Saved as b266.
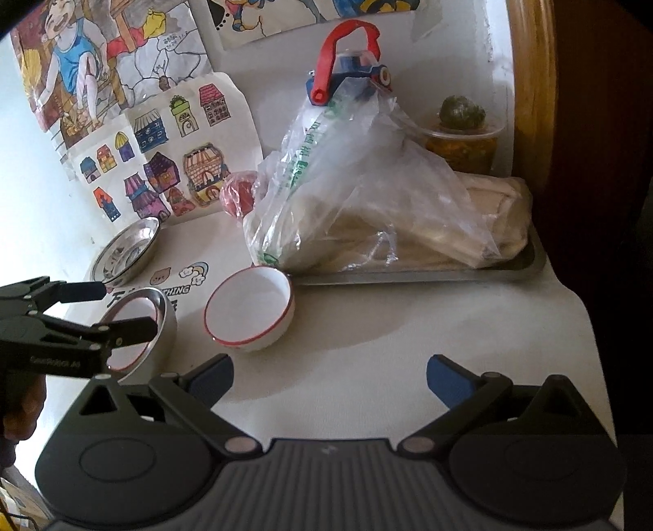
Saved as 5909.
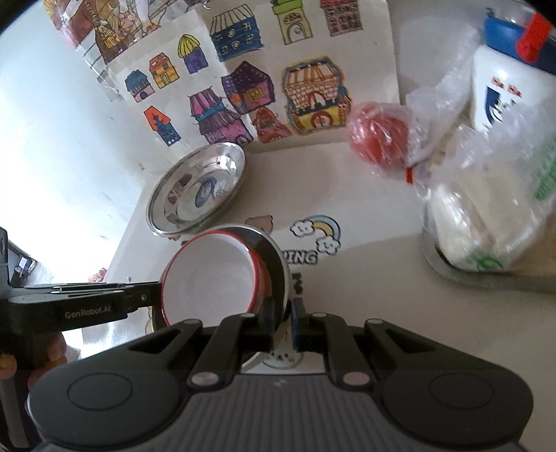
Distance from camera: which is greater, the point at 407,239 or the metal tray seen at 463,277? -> It's the point at 407,239.
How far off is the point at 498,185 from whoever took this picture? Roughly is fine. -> The depth is 13 cm.
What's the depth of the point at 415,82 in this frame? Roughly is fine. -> 23 cm, roughly.
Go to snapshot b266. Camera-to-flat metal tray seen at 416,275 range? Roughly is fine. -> Estimated at 27 cm.
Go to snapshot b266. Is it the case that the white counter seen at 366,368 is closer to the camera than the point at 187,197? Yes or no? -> Yes.
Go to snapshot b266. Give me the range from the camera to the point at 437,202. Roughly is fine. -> Roughly 24 cm from the viewpoint.
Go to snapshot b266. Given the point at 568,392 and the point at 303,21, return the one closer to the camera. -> The point at 568,392 sits closer.
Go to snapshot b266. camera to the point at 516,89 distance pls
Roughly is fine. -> 26 cm, roughly.
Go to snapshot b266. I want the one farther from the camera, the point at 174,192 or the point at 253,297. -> It's the point at 174,192.
